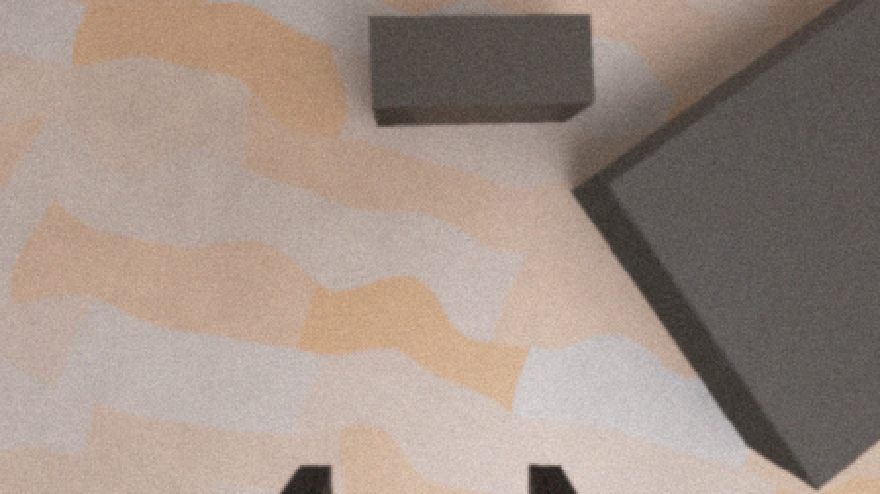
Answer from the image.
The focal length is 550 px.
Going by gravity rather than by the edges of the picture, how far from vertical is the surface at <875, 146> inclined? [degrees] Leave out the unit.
90
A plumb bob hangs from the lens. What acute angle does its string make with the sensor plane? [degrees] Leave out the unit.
86
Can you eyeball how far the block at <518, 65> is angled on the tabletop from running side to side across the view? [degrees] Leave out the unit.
2
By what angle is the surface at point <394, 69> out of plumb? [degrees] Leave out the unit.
90
